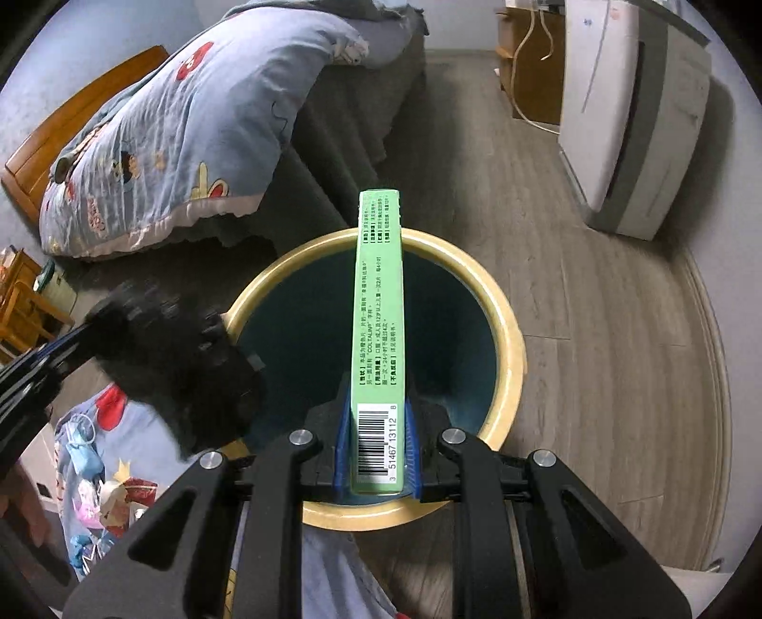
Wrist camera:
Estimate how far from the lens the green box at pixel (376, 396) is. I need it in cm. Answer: From the viewpoint of this photo, the green box at pixel (376, 396) is 9.7 centimetres away.
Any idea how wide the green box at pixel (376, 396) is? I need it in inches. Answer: The width of the green box at pixel (376, 396) is 0.7 inches.
